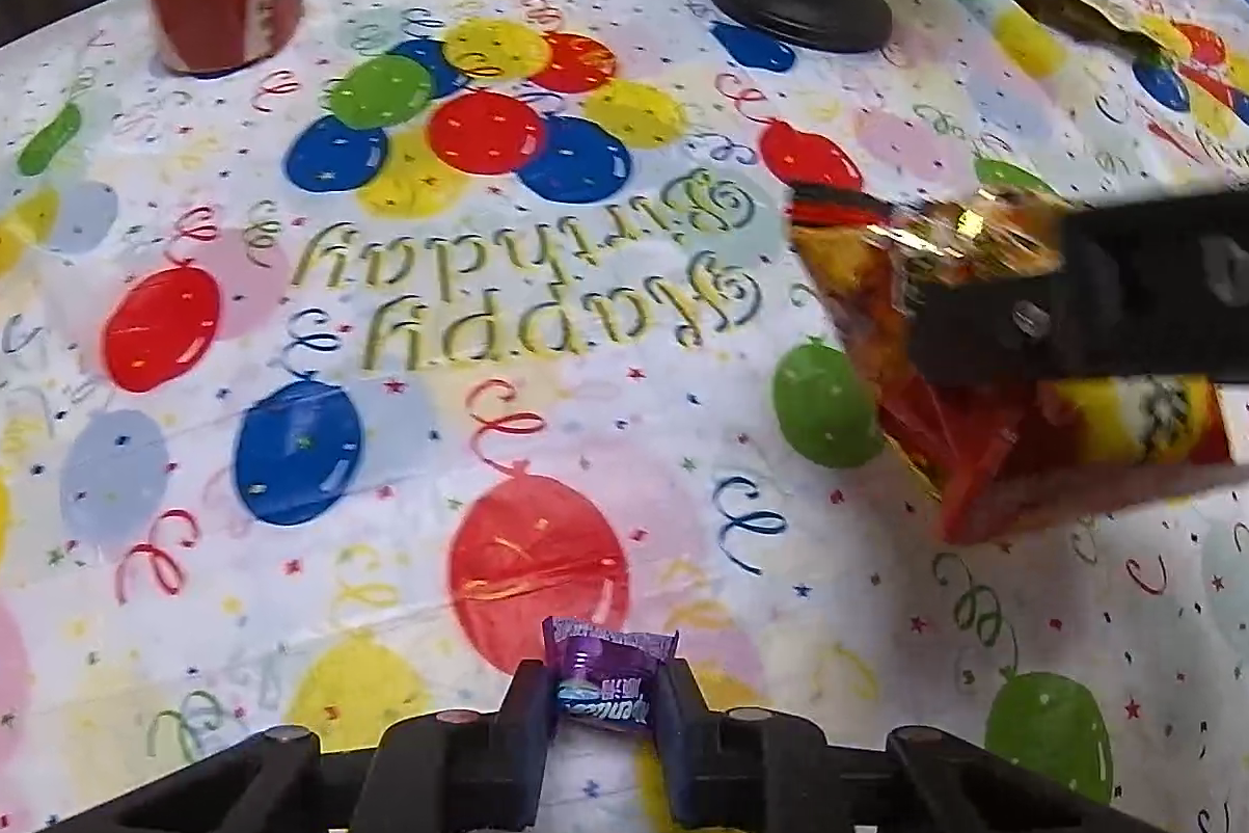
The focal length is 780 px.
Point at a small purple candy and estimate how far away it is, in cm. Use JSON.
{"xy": [612, 672], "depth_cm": 15.2}
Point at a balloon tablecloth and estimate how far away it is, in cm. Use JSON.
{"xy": [213, 551], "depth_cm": 18.6}
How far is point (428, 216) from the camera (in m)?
0.243
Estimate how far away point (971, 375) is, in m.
0.124
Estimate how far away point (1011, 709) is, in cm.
17.9
